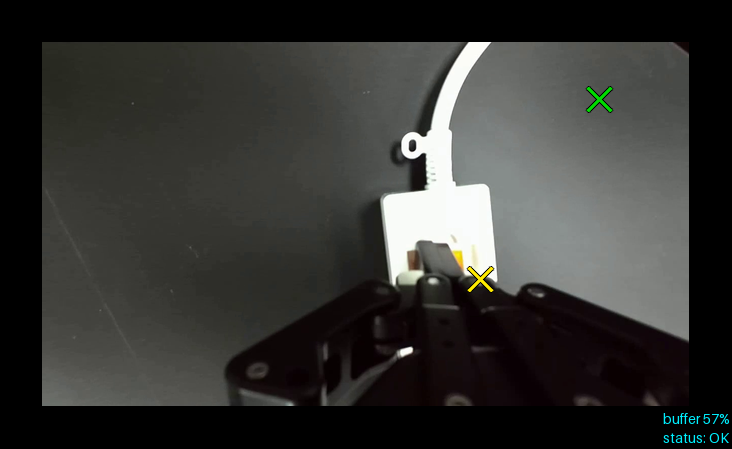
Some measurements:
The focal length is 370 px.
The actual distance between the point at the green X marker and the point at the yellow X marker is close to 14.4 centimetres.
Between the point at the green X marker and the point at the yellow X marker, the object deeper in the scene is the point at the green X marker.
